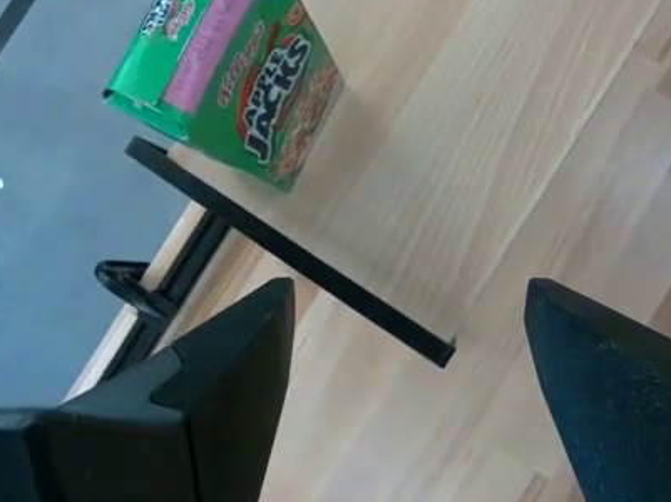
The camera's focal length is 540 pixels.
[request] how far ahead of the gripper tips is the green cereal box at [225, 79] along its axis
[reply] 109 millimetres
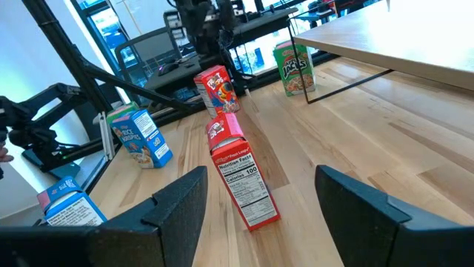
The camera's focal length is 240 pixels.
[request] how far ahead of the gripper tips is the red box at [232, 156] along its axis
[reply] 117 millimetres
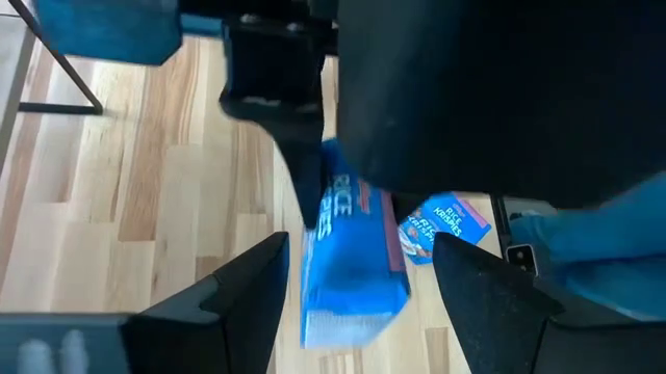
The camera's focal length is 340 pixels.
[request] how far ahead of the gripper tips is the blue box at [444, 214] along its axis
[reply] 205 millimetres
